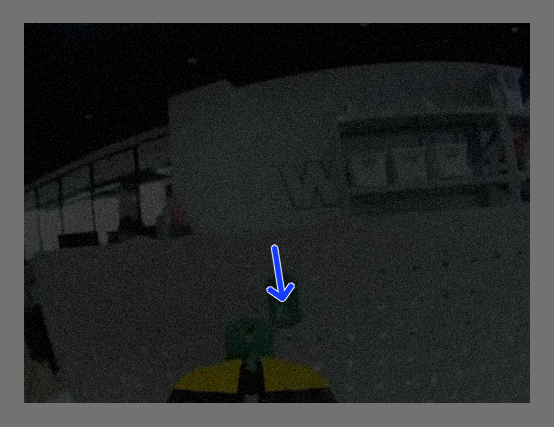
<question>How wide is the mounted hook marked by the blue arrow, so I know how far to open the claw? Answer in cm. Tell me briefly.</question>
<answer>I'd estimate 2.6 cm.</answer>
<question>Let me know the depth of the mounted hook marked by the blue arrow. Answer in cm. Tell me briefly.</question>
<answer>It's roughly 21.4 cm from the lens.</answer>
